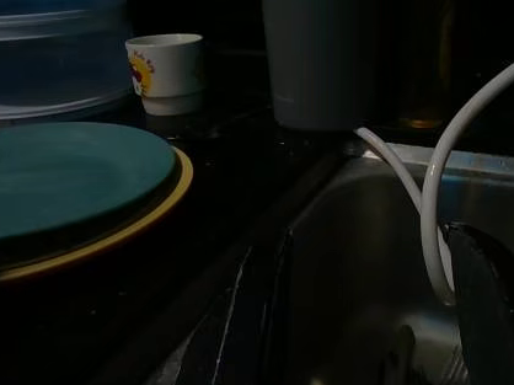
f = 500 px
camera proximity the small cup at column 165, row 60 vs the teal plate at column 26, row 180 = the teal plate
